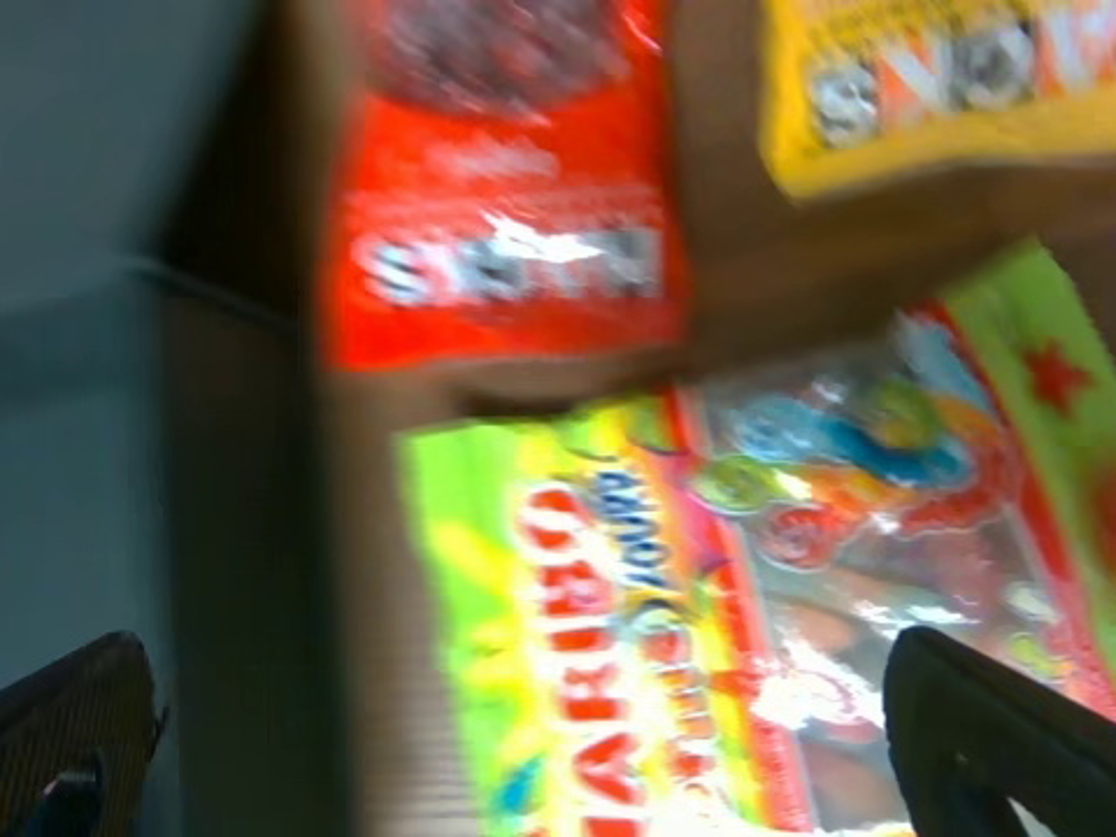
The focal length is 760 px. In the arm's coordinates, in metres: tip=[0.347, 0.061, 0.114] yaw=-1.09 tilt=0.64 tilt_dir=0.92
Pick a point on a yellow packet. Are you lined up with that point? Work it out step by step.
Yellow packet: pixel (914, 84)
Spot straight below the gripper: (634, 602)
Gap right in the image ≈ 0.074 m
Gap up in the image ≈ 0.132 m
Image right, in the arm's axes = (cos(yaw), sin(yaw)) = (cos(-1.09), sin(-1.09)) = (0.462, -0.887)
Image up, in the arm's axes = (-sin(yaw), cos(yaw)) = (0.887, 0.462)
Move = gap right · image right + gap up · image up = 0.074 · (0.462, -0.887) + 0.132 · (0.887, 0.462) = (0.151, -0.005) m
New position = tip + move = (0.347, 0.061) + (0.151, -0.005) = (0.498, 0.056) m
Length of the move = √(0.151² + (-0.005)²) = 0.151 m
Lined up (within 0.02 m)? 0.151 ≥ 0.02, so no
